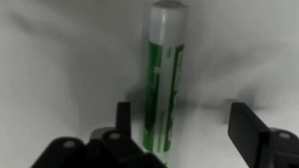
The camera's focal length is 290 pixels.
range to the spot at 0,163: 6.9 inches
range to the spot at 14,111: 6.3 inches
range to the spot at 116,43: 5.9 inches
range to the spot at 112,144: 4.6 inches
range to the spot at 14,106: 6.2 inches
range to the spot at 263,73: 6.6 inches
